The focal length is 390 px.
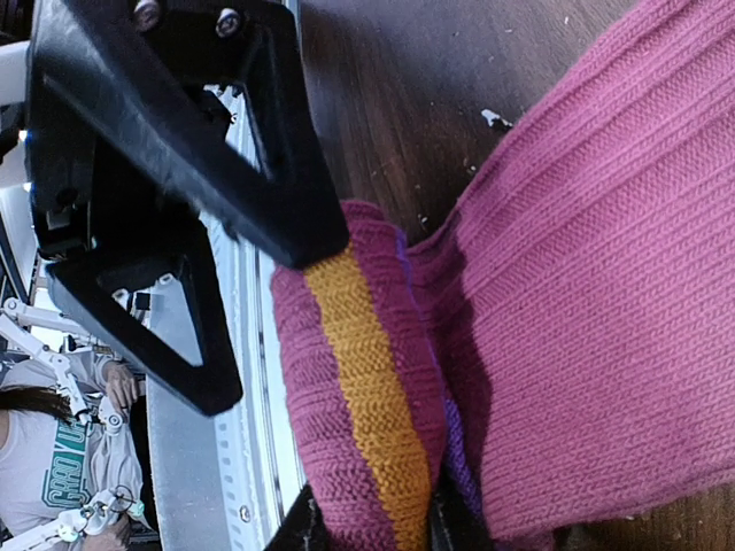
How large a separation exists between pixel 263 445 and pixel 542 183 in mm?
172

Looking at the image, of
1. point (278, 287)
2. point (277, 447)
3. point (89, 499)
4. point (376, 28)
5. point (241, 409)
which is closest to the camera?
point (278, 287)

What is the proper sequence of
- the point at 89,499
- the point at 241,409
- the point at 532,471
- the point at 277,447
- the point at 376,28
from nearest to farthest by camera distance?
the point at 532,471 → the point at 376,28 → the point at 277,447 → the point at 241,409 → the point at 89,499

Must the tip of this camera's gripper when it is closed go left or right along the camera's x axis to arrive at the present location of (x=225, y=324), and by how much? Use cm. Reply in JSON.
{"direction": "left", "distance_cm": 5.0}

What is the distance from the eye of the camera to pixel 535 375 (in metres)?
0.066

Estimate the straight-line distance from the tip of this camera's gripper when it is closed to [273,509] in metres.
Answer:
0.106

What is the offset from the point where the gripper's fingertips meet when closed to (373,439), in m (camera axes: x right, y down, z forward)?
(-0.001, -0.024, -0.025)

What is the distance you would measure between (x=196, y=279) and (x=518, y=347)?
107 millimetres

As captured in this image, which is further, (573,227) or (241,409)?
(241,409)

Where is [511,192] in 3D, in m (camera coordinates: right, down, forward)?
(0.029, -0.017, 0.077)

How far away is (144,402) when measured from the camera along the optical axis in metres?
0.737

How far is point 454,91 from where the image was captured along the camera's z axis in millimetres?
108

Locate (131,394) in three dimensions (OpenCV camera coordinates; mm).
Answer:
(-544, 274, 736)

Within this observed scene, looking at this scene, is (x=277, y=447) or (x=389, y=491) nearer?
(x=389, y=491)

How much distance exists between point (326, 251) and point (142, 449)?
0.894 metres

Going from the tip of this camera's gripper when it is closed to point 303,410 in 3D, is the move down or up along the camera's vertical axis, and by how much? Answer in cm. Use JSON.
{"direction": "up", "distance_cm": 2.7}

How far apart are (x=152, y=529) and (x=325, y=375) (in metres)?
0.977

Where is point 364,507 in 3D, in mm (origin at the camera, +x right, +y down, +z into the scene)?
(-1, 42, 61)

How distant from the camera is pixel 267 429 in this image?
176mm

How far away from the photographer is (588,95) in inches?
2.52

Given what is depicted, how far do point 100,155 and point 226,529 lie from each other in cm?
23.5

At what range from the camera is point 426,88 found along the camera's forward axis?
117 millimetres

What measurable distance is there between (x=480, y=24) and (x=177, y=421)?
38.6 cm

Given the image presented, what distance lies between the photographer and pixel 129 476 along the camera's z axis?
674 mm

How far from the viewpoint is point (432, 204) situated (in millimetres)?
110

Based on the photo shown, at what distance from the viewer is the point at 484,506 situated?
67 millimetres
